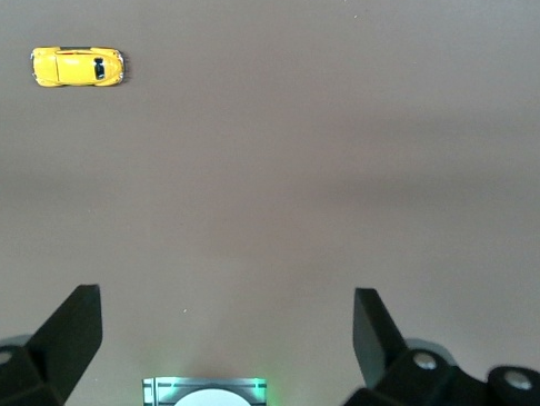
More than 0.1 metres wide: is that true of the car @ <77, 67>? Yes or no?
No.
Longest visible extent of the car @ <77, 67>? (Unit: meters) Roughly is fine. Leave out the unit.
0.11
